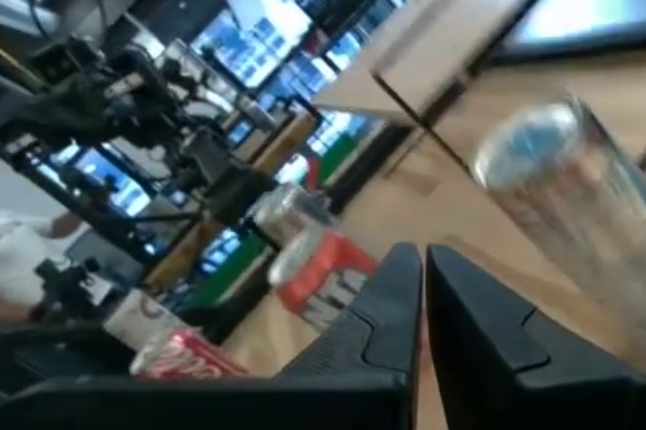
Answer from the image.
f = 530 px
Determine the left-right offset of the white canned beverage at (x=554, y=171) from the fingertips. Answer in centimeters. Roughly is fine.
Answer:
I'd say 5 centimeters to the right.
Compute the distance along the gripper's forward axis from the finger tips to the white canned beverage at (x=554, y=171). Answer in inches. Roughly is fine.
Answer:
3 inches or so.
